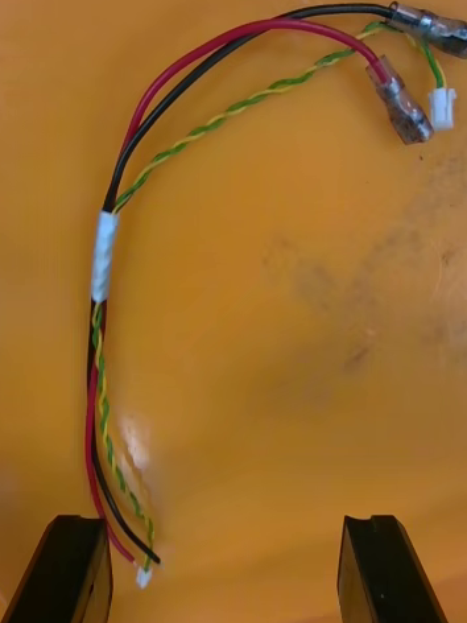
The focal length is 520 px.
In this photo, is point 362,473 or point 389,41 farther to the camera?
point 362,473

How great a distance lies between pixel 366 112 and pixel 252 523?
133 mm

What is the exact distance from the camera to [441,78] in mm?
116

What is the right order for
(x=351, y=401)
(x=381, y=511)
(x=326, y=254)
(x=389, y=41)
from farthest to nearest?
(x=381, y=511), (x=351, y=401), (x=326, y=254), (x=389, y=41)

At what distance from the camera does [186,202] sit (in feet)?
0.417

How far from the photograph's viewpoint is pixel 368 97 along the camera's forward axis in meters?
0.119

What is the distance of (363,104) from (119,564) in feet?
0.534

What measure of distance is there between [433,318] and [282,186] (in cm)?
5.9

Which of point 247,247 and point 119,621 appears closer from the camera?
point 247,247

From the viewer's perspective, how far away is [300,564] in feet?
0.620

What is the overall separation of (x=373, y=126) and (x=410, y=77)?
1.3cm

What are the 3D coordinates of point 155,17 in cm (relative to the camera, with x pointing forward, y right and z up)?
(10.8, -1.7, 6.3)

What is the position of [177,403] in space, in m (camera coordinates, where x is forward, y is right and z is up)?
(0.153, -0.016, -0.026)

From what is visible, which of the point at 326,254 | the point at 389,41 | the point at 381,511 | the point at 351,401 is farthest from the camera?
the point at 381,511

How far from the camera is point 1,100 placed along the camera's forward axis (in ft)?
0.370

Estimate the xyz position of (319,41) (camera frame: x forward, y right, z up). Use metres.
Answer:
(0.113, 0.019, 0.061)

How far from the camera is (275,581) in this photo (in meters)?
0.192

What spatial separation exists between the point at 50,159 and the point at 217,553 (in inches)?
5.48

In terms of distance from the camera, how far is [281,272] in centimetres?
13.8

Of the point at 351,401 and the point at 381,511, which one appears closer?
the point at 351,401

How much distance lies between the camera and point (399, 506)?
181 millimetres

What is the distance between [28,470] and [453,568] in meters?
0.155

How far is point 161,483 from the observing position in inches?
6.55
